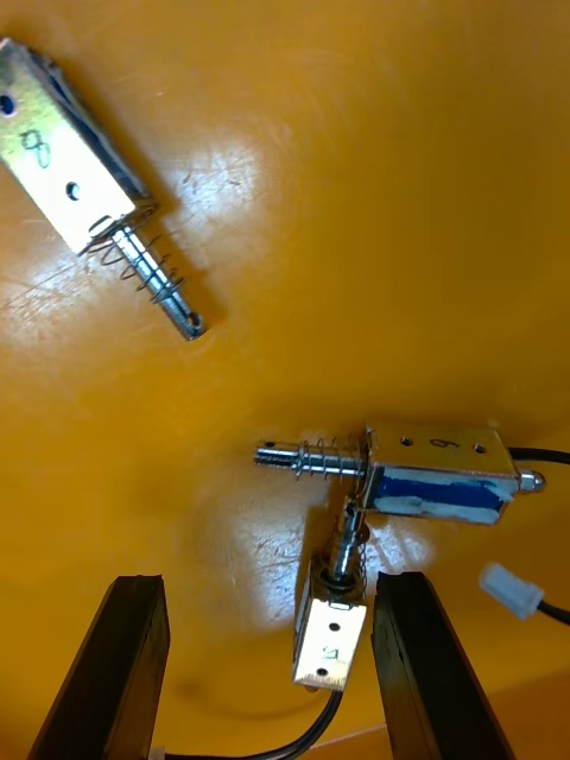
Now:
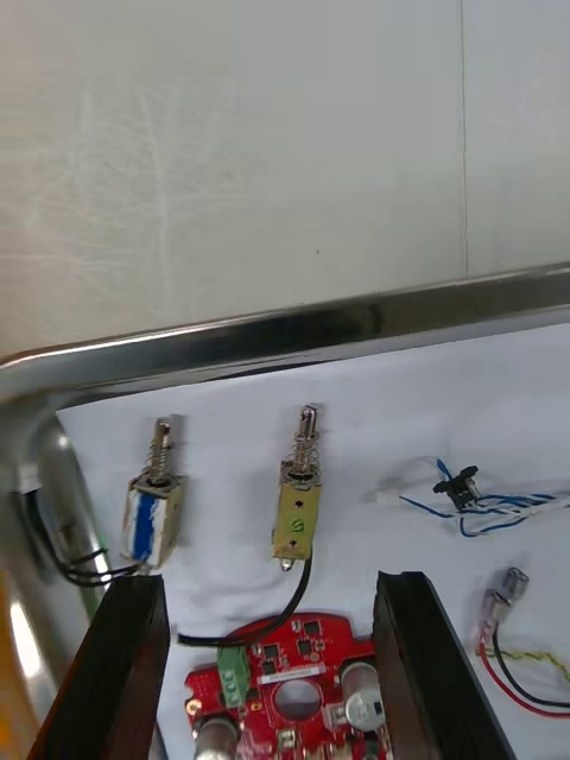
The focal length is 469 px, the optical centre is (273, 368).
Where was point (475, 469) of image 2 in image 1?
out of view
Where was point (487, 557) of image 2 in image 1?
out of view
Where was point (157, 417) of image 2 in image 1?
out of view
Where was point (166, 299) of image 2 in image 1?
out of view
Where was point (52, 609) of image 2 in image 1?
out of view
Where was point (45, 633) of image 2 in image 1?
out of view
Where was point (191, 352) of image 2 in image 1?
out of view
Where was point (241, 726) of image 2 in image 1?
out of view
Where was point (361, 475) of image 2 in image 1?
out of view
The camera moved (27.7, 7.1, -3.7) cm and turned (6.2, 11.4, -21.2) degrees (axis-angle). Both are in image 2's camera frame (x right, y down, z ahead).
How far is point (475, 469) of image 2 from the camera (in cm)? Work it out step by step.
Match in image 1: out of view, so can't triangulate
Depth ≈ 16.7 cm
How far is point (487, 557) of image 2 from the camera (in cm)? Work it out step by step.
Match in image 1: out of view, so can't triangulate
Depth ≈ 17.9 cm
